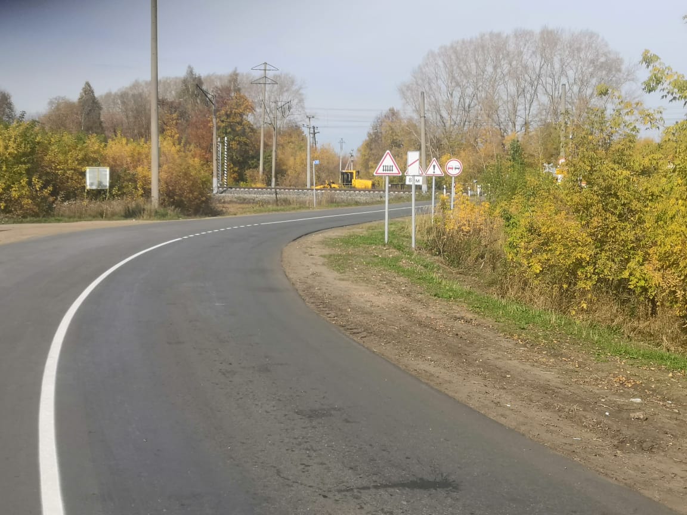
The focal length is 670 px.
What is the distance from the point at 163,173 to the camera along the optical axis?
35.4 meters

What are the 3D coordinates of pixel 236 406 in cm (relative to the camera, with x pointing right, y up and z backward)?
(-99, -137, -619)

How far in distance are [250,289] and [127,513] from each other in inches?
342

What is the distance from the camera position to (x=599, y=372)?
316 inches

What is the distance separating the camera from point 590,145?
12.8 metres

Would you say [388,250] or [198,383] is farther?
[388,250]

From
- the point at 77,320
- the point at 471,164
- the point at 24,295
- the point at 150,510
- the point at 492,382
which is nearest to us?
the point at 150,510

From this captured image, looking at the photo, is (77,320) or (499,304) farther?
(499,304)

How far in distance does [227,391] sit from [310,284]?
7.41 m

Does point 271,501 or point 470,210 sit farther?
point 470,210

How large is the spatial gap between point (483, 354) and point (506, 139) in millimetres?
49087

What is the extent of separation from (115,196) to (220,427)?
30292 millimetres

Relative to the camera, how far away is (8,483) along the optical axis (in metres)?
4.49

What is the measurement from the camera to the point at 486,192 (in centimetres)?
2545

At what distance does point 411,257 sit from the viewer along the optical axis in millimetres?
19172

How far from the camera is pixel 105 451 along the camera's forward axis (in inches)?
199

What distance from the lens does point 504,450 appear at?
531cm

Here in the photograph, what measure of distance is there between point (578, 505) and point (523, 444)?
111 cm

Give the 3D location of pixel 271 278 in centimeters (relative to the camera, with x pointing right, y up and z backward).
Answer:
(-156, -44, -1443)

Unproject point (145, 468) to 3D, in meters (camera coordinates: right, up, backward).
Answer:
(-1.41, -1.50, -4.76)

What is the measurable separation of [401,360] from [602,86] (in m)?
7.86

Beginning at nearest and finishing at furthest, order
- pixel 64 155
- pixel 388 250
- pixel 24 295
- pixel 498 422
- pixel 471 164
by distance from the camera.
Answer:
1. pixel 498 422
2. pixel 24 295
3. pixel 388 250
4. pixel 64 155
5. pixel 471 164

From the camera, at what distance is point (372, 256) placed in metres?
19.1
